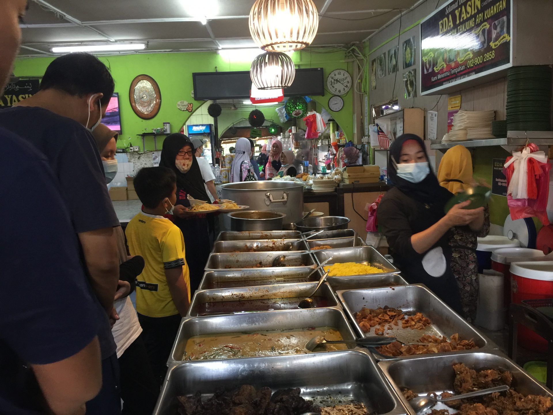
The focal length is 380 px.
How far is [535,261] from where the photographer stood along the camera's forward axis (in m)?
2.96

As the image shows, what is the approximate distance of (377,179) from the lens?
530 centimetres

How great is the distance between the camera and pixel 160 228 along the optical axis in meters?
2.25

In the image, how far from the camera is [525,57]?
9.53 feet

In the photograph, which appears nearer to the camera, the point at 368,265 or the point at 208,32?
the point at 368,265

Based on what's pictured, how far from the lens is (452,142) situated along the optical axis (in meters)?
3.69

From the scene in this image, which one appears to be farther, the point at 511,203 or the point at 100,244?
the point at 511,203

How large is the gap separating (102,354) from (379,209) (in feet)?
5.46

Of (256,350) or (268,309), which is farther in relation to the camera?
(268,309)

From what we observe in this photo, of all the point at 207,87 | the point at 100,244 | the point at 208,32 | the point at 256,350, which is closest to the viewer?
the point at 100,244

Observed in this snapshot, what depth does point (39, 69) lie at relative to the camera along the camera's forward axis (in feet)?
25.1

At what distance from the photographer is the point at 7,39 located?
0.60 m

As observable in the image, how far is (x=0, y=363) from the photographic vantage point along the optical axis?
57 cm

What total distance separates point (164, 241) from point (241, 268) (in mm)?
530

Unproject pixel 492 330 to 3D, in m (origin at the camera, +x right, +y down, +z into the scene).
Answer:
(1.88, 1.07, 3.36)

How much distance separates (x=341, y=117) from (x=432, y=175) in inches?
228

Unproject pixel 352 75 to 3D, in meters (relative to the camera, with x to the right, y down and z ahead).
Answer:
(1.52, -2.64, 7.69)

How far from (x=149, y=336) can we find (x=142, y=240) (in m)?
0.65

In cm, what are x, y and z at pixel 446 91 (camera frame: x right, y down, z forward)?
(185, -127, 420)

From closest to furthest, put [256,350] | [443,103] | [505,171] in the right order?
[256,350] → [505,171] → [443,103]

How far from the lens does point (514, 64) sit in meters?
2.91

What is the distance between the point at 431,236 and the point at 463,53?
7.83 feet

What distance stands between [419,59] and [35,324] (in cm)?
546
